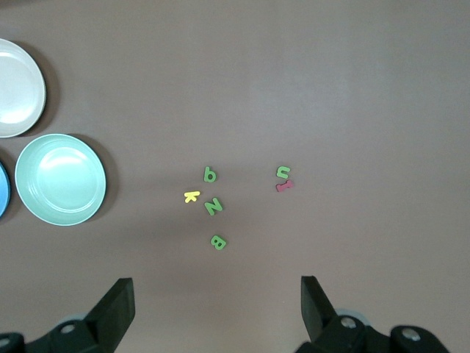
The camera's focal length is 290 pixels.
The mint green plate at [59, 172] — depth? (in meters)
Roughly 0.619 meters.
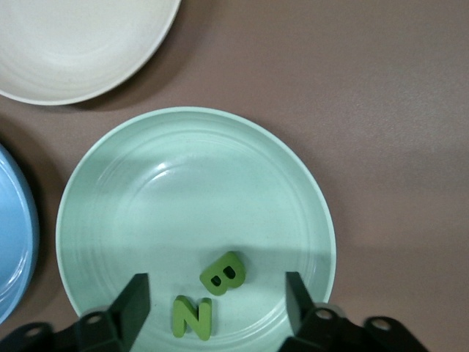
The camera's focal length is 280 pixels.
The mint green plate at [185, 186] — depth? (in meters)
Roughly 0.215 meters.
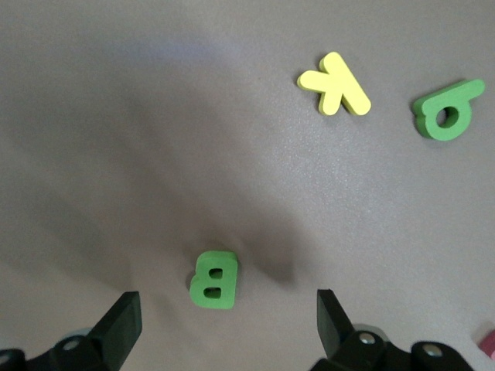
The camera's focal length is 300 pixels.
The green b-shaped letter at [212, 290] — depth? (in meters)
Roughly 0.167 meters.
